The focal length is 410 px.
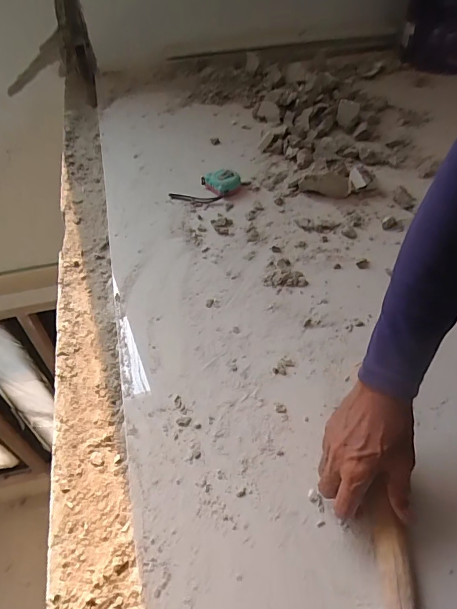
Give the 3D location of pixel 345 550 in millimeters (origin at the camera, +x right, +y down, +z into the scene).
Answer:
(125, 265, 445)

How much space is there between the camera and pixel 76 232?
865 mm

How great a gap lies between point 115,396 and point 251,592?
0.987ft

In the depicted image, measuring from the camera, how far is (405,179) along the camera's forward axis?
0.901m

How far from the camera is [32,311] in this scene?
2065mm

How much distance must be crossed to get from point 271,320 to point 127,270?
27.4 cm

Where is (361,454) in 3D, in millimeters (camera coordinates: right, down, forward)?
(135, 153, 420)

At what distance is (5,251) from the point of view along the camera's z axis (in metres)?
1.897

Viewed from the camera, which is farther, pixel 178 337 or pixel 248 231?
pixel 248 231

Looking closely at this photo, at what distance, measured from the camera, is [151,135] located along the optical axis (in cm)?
105.4

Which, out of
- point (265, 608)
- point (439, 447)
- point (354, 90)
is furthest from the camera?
point (354, 90)

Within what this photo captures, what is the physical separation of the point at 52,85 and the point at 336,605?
158.6cm

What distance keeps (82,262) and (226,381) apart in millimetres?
403

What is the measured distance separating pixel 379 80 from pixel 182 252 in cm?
95.0

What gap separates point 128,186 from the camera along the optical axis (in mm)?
912

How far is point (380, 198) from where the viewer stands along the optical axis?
87.2cm

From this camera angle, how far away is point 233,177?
874 millimetres

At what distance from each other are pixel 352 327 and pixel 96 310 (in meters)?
0.430

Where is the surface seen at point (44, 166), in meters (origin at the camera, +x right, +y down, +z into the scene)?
(-0.719, -0.543, 1.621)

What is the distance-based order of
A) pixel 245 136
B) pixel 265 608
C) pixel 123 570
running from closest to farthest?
pixel 265 608
pixel 123 570
pixel 245 136

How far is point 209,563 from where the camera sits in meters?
0.437

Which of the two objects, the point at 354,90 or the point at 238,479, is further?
the point at 354,90

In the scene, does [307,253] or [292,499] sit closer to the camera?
[292,499]
